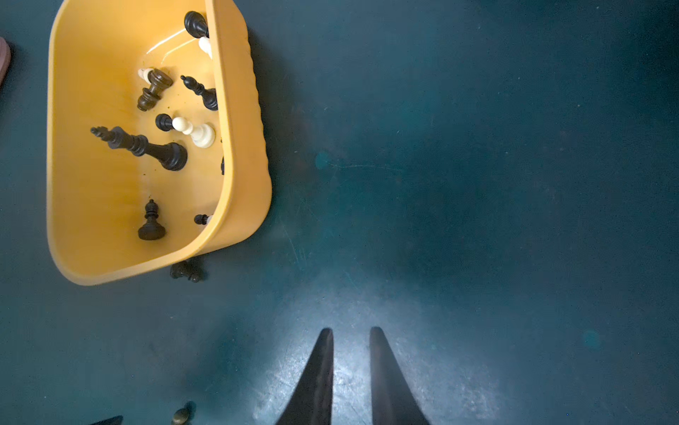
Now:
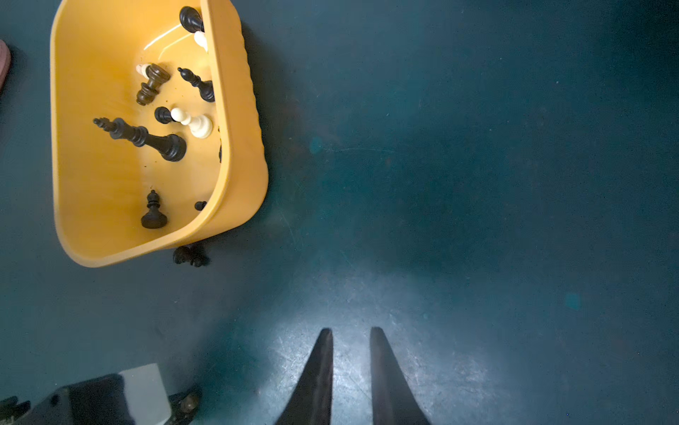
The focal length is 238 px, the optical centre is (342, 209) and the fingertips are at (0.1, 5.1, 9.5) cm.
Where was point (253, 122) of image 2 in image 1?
[257, 134]
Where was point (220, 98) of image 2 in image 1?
[223, 107]
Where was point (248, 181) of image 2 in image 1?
[251, 195]
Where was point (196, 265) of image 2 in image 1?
[194, 280]
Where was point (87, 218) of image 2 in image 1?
[82, 230]
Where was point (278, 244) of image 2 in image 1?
[280, 262]
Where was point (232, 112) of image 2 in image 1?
[236, 122]
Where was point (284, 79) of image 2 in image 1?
[291, 89]
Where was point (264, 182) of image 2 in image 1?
[267, 197]
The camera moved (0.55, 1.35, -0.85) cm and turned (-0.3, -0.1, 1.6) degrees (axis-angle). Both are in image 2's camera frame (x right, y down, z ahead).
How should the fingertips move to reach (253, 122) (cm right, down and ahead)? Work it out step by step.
Same point in image 1: (257, 134)
Lens distortion: small
Corrected for the turn = (257, 134) rotated by (0.3, 0.1, -1.6) degrees = (255, 135)
Shift in y = 135 - 122 = 13 px
Pixels from centre = 135 - 209 = -74 px
Depth = (focal length * move down - pixels from centre * move ahead) / shift = (238 * 1.35 - (-74) * (-0.85)) / 13 = (321.3 - 62.9) / 13 = 258.4 / 13 = 19.9 cm
Right of the camera ≈ -7.4 cm
Down from the camera ≈ -6.7 cm
From the fingertips = (right, down, depth) - fingertips = (-7.4, -6.7, 19.9) - (0.1, 5.1, 9.5) = (-7.5, -11.8, 10.4) cm
Between the fingers? no
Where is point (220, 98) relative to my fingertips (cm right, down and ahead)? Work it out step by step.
Same point in image 1: (223, 107)
Lens distortion: small, but non-square pixels can throw off triangulation
Estimated depth ≈ 15.8 cm
Right of the camera ≈ -8.1 cm
Down from the camera ≈ -6.8 cm
From the fingertips = (right, down, depth) - fingertips = (-8.1, -6.8, 15.8) - (0.1, 5.1, 9.5) = (-8.2, -11.9, 6.3) cm
Between the fingers? no
